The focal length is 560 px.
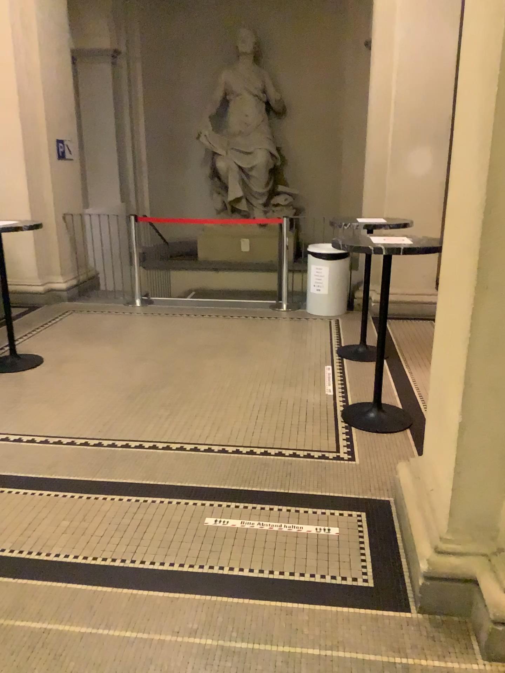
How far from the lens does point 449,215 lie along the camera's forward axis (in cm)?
194

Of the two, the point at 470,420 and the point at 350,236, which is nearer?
the point at 470,420

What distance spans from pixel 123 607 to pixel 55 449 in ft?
4.39

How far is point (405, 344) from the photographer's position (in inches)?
195

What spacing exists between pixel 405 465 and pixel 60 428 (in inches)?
80.6

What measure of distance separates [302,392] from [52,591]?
2205 mm

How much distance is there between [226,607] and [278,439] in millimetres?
1322

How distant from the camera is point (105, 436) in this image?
328 cm

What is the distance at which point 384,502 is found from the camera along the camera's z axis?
2611 millimetres

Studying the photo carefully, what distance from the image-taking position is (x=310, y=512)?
2.55m

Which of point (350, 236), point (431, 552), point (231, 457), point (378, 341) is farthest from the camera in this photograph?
point (350, 236)

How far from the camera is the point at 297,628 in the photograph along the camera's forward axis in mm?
1907

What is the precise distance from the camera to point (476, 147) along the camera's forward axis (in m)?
1.77

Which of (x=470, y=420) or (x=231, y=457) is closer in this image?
(x=470, y=420)

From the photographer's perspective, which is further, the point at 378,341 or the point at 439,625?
the point at 378,341

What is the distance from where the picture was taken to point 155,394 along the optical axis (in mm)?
3869

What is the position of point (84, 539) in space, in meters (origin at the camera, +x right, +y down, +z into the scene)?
(-0.71, 0.89, 2.37)

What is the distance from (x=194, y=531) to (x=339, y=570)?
635 millimetres

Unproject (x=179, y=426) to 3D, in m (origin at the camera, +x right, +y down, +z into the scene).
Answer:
(-0.44, 0.59, 3.41)

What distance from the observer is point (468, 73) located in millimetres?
1747

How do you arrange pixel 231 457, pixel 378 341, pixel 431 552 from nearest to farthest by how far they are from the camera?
pixel 431 552
pixel 231 457
pixel 378 341

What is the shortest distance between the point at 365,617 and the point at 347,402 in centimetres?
194

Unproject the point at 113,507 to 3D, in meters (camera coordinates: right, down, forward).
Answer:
(-0.64, 0.82, 2.59)
